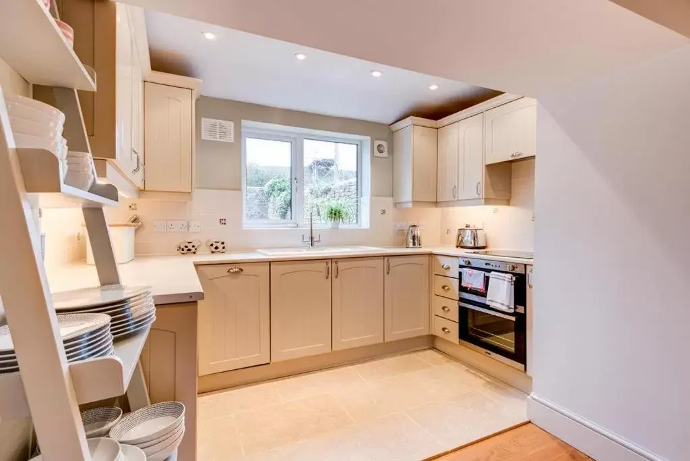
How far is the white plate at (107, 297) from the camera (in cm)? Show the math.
Opposite edges: (53, 304), (151, 291)
True size ≈ 27.2 cm
Apparent size = sqrt((151 - 53)^2 + (304 - 291)^2) = 99 px
Focal length ≈ 340 px
Distance from the camera = focal length * true size / apparent size = 340 * 27.2 / 99 = 93.4 cm
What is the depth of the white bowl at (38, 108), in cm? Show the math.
Opposite edges: (6, 104), (65, 116)
True size ≈ 11.0 cm
Apparent size = sqrt((65 - 6)^2 + (116 - 104)^2) = 60 px
Distance from the camera = focal length * true size / apparent size = 340 * 11.0 / 60 = 62.3 cm
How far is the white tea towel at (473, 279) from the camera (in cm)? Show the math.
Opposite edges: (472, 268), (472, 290)
True size ≈ 17.4 cm
Apparent size = 290 - 268 = 22 px
Distance from the camera = focal length * true size / apparent size = 340 * 17.4 / 22 = 268.9 cm
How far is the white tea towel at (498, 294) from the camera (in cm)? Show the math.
Opposite edges: (500, 272), (500, 310)
True size ≈ 27.6 cm
Apparent size = 310 - 272 = 38 px
Distance from the camera = focal length * true size / apparent size = 340 * 27.6 / 38 = 246.9 cm
